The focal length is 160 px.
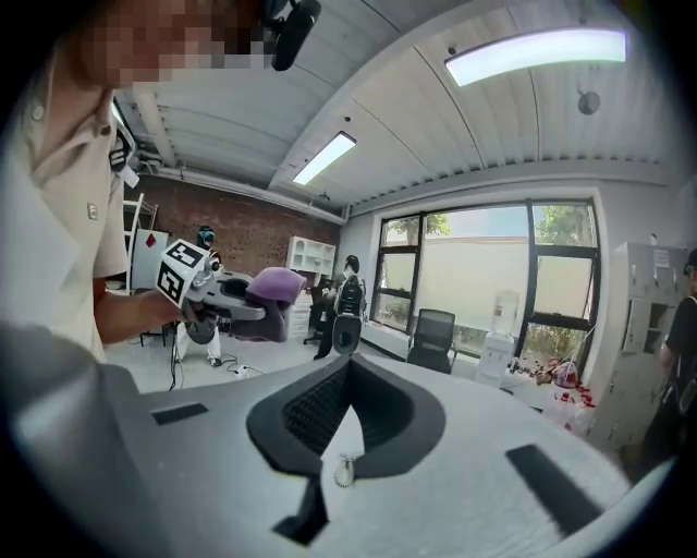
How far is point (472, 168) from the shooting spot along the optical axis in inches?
66.68

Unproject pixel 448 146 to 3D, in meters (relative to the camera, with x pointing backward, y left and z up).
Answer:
(-1.470, -1.162, 1.510)

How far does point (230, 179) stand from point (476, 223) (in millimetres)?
4473

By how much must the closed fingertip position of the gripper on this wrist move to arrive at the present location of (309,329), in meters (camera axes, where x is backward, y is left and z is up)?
(-3.018, 0.798, -1.062)

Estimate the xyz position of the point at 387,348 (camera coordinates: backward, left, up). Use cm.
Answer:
(-269.3, -65.3, -130.7)

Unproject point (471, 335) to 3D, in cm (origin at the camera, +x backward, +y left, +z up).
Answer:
(-201.0, -178.7, -90.3)

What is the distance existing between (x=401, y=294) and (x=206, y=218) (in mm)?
3918

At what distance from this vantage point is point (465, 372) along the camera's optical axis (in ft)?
5.416

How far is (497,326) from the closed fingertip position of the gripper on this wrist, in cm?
209.1

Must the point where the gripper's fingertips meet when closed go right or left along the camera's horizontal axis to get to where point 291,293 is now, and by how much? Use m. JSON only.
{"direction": "left", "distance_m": 0.082}

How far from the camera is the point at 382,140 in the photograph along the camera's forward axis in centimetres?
161.7

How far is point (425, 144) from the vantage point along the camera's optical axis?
154.1 cm

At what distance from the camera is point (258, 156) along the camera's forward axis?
78.66 inches

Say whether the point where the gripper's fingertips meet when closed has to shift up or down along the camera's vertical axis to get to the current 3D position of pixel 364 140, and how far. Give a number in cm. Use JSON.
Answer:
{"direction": "up", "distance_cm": 168.4}

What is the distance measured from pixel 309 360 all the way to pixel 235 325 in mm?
2291

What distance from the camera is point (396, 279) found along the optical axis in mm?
3128

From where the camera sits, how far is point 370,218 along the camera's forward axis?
3.431m

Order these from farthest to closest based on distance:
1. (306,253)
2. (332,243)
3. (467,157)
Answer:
(332,243)
(306,253)
(467,157)

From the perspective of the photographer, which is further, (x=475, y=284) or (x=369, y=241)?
(x=369, y=241)

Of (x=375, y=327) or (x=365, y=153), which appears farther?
(x=375, y=327)

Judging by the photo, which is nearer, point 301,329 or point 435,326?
point 435,326

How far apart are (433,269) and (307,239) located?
2534mm

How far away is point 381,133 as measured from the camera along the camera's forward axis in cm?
151.7

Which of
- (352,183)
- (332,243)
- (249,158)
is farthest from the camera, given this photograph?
(332,243)

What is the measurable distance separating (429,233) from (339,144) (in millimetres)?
2095

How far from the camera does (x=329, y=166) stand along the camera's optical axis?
2280mm

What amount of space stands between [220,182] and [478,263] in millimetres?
4329
